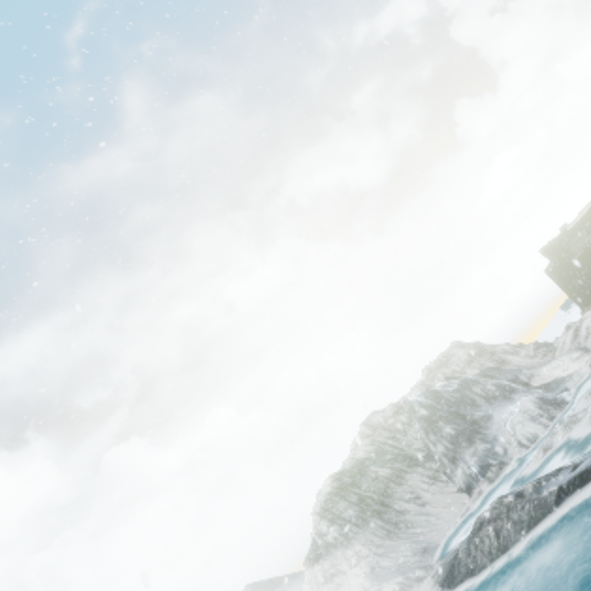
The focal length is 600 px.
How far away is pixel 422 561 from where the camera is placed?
952 inches

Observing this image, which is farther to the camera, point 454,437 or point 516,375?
point 516,375

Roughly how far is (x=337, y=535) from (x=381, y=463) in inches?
222

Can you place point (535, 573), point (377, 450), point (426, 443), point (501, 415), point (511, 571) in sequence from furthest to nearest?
1. point (377, 450)
2. point (426, 443)
3. point (501, 415)
4. point (511, 571)
5. point (535, 573)

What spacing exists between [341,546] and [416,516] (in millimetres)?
3663

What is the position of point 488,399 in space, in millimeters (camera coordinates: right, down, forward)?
(10412, 5529, 31245)

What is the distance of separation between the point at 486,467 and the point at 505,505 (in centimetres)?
842

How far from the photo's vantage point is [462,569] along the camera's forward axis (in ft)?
62.0

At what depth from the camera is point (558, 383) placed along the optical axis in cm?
2991

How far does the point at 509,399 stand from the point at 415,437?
6.15 metres

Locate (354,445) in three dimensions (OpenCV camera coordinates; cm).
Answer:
(373, 847, 3535)

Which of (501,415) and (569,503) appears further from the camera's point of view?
(501,415)

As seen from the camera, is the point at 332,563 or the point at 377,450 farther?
the point at 377,450

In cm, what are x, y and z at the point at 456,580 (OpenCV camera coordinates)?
(515, 880, 1894)

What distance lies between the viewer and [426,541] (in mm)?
26030

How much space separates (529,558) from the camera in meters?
16.1

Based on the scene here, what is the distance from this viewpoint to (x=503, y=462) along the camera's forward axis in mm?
26200

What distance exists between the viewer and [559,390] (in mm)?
27811

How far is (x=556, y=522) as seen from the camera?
52.6ft

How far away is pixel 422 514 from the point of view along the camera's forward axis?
91.9 ft

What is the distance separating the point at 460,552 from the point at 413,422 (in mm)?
13183

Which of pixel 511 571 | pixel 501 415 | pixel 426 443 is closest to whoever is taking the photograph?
pixel 511 571

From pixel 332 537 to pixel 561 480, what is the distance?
13.2m
